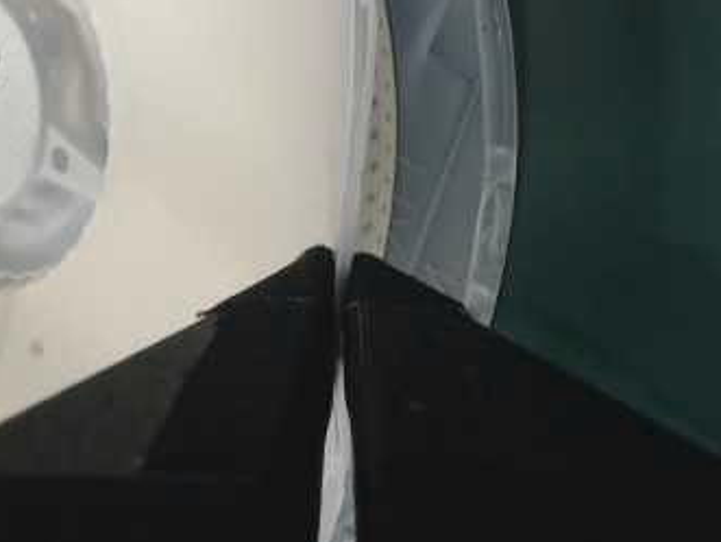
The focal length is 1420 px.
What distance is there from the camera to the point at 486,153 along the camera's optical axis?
17.2cm

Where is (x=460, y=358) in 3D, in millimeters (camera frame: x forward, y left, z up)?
(114, -8, -7)

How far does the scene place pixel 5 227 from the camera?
8.31 inches

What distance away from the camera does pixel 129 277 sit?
19.6 cm

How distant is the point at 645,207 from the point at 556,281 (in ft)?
0.08

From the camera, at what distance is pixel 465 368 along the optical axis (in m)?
0.11

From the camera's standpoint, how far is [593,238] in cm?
15.9

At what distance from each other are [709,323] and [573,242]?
0.069ft

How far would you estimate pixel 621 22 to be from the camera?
0.497ft

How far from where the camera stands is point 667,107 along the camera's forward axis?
150 mm

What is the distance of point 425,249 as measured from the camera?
17.6 cm

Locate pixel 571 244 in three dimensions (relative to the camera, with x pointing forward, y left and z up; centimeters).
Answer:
(16.7, -2.5, 0.3)

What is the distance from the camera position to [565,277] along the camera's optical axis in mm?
172

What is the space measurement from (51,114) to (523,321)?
0.07 m

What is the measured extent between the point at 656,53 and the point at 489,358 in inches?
2.02

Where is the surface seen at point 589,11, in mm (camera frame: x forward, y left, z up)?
(155, -25, 29)
